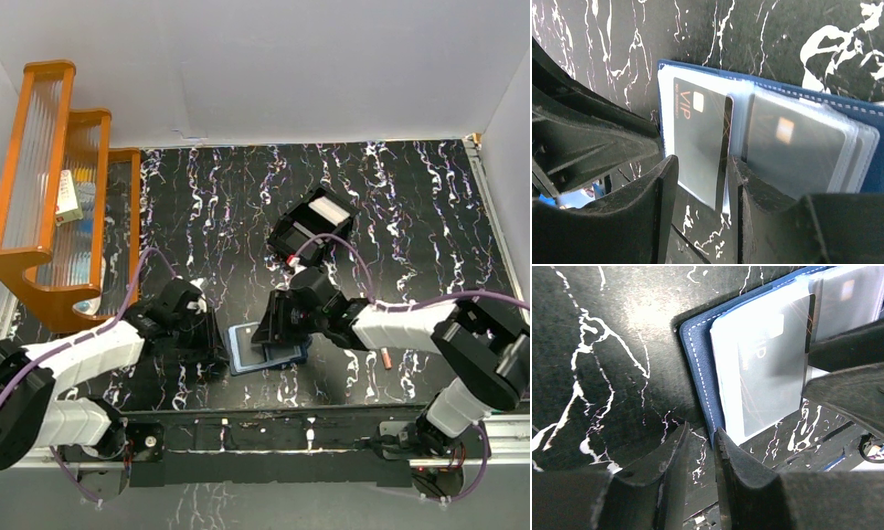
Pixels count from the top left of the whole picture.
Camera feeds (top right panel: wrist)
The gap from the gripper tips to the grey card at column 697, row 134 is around 21 mm.
